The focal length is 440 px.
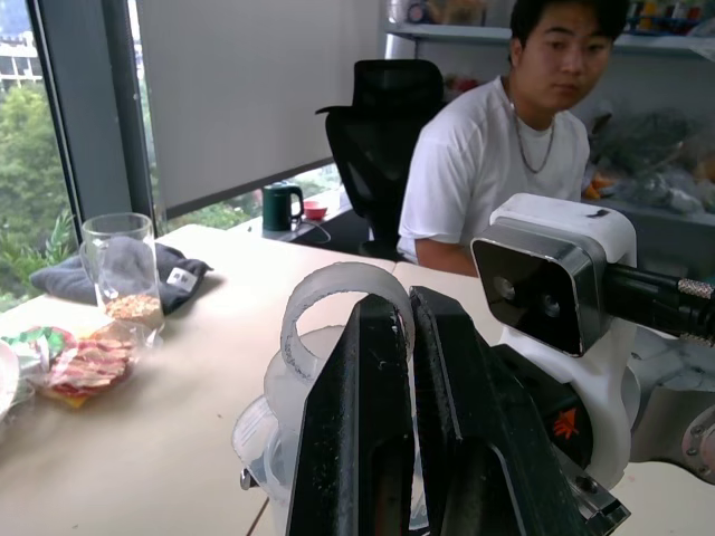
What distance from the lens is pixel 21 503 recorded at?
0.287 meters

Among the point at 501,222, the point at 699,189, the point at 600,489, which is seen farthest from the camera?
the point at 699,189

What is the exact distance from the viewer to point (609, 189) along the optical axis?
1358 mm

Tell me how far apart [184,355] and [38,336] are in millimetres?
124

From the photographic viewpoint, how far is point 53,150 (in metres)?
0.939

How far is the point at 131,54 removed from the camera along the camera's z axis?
83.9 cm

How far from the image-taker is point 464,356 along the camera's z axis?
0.234 ft

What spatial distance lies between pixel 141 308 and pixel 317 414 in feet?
1.443

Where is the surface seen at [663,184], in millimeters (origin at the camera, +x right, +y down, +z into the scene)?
(911, -257, 1308)

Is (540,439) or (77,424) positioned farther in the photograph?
(77,424)

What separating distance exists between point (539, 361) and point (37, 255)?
3.628 ft

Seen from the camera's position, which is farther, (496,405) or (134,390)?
(134,390)

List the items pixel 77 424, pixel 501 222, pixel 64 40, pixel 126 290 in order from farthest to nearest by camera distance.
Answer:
pixel 64 40 > pixel 126 290 > pixel 77 424 > pixel 501 222

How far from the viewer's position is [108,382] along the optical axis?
367mm

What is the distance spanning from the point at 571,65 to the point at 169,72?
800mm

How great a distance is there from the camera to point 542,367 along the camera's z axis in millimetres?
160

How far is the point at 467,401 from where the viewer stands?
64mm

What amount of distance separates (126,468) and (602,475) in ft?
1.028

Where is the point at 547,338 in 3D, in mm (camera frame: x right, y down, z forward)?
(62, 23, 145)

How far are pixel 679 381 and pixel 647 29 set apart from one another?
156.1 centimetres

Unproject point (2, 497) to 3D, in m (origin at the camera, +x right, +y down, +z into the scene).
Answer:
(-0.236, 0.151, 0.289)

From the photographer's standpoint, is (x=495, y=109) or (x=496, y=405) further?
(x=495, y=109)

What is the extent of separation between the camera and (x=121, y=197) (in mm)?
919
